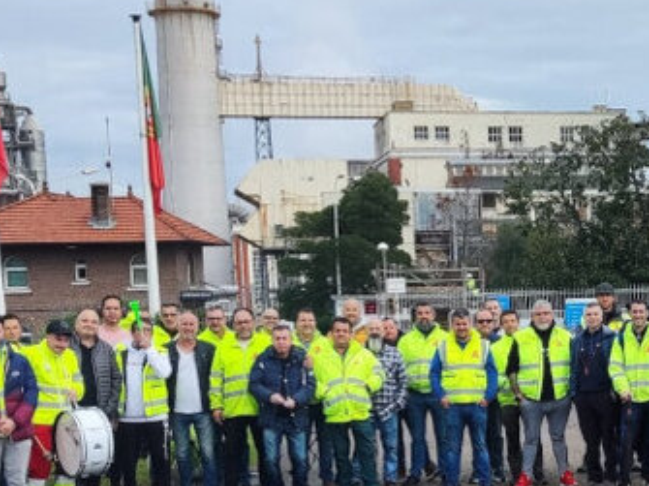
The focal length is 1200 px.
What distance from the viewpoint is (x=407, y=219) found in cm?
7992

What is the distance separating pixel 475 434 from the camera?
1128 centimetres

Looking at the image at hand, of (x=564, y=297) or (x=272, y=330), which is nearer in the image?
(x=272, y=330)

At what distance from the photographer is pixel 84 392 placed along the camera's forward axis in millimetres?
11082

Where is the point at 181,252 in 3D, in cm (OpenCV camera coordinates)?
(-546, 43, 4954)

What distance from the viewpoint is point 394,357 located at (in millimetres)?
11888

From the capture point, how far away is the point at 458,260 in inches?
2933

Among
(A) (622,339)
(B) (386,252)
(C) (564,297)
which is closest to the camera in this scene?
(A) (622,339)

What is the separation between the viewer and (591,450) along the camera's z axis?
36.9 feet

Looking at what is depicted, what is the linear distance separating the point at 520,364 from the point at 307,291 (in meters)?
50.9

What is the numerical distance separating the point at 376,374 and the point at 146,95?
1451cm

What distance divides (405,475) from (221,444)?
1956 millimetres

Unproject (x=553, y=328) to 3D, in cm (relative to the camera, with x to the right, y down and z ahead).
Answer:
(217, 81, 1129)

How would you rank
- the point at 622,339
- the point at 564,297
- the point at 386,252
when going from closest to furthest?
the point at 622,339 < the point at 564,297 < the point at 386,252

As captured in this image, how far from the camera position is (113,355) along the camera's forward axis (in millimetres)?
11382

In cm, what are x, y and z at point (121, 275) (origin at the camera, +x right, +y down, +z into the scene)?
(-787, 137, 5049)

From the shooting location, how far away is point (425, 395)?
38.7 ft

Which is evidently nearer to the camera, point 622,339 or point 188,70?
point 622,339

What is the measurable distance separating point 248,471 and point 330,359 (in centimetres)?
157

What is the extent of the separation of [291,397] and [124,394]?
1477 mm

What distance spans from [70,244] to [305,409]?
39.8m

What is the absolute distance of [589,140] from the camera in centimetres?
4650

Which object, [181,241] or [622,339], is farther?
[181,241]
